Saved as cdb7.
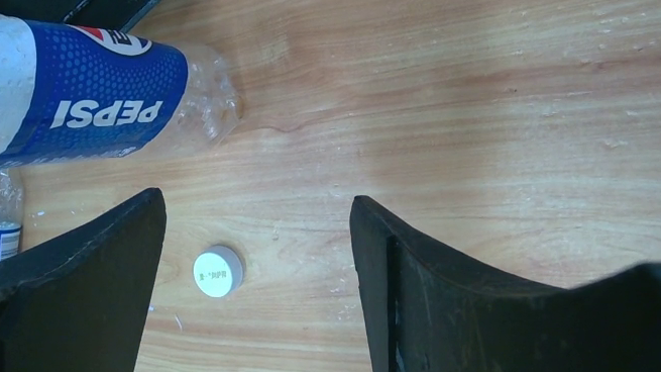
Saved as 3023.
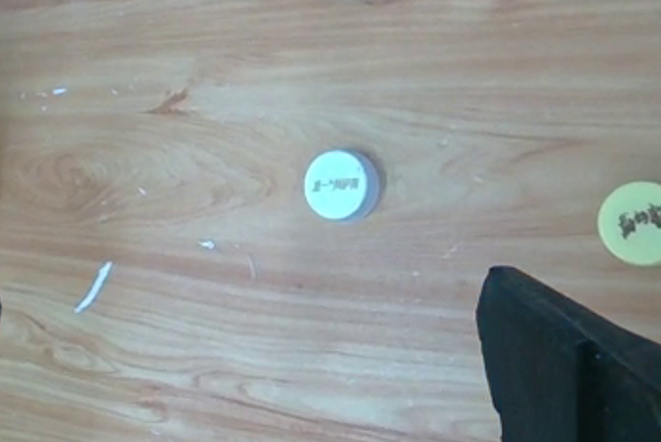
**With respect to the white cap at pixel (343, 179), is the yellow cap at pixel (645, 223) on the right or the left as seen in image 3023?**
right

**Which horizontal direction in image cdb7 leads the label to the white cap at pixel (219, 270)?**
right

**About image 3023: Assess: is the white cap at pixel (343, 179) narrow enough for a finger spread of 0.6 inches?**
no

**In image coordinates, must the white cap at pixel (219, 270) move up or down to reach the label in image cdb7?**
up

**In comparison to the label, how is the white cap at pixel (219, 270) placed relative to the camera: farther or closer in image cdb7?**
farther

